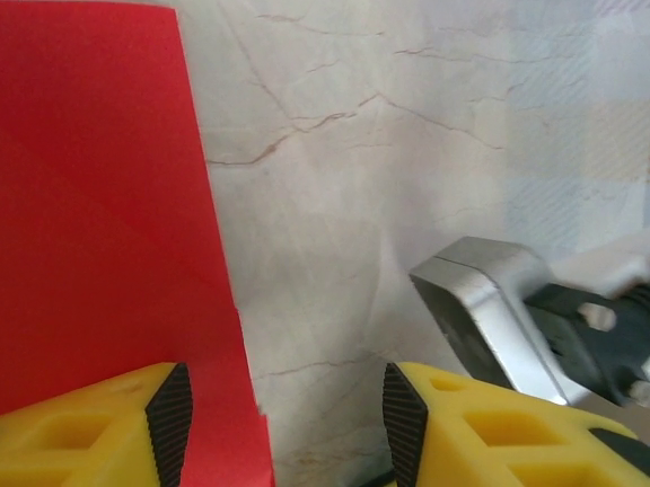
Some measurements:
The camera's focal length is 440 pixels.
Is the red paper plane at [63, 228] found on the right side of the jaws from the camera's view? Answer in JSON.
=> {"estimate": false}
